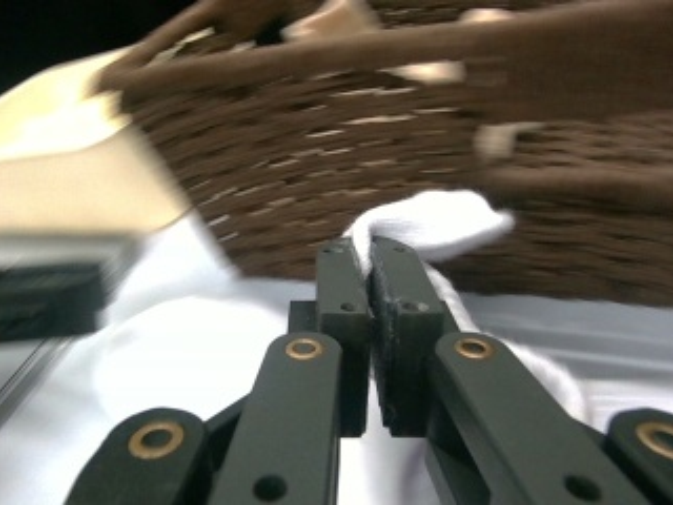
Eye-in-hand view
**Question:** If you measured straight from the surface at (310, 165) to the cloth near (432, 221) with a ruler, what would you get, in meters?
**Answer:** It comes to 0.071 m.

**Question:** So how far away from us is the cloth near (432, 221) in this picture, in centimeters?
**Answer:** Its depth is about 12.1 cm.

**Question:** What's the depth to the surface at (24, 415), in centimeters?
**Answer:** Estimated at 22.4 cm.

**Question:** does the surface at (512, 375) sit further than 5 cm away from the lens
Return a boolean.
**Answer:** True

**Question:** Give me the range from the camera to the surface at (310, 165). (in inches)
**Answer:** Estimated at 7.0 in.

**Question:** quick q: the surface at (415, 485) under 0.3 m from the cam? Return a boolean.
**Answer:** True

